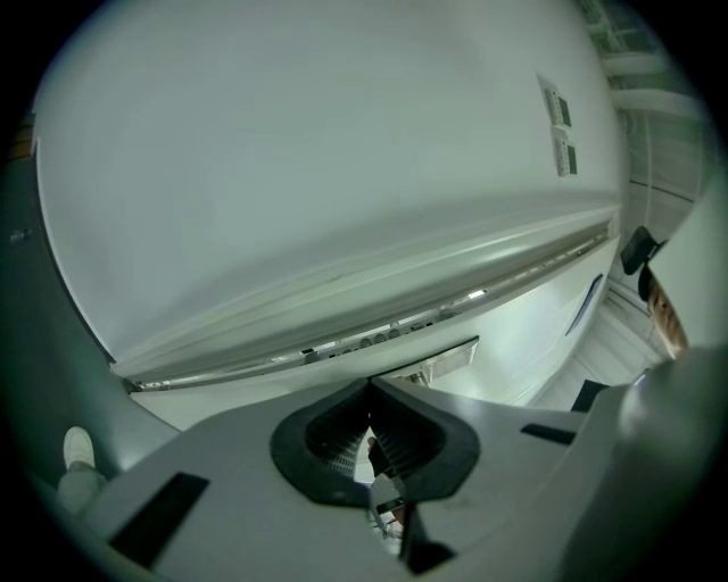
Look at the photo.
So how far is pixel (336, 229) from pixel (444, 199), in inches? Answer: roughly 6 in
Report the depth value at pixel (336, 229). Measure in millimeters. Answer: 198 mm from the camera.
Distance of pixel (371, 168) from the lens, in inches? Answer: Maybe 7 in.
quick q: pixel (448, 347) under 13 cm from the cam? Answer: No
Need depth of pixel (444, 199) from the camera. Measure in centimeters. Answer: 20 cm from the camera.
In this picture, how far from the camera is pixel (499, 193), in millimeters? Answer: Roughly 207 mm from the viewpoint.
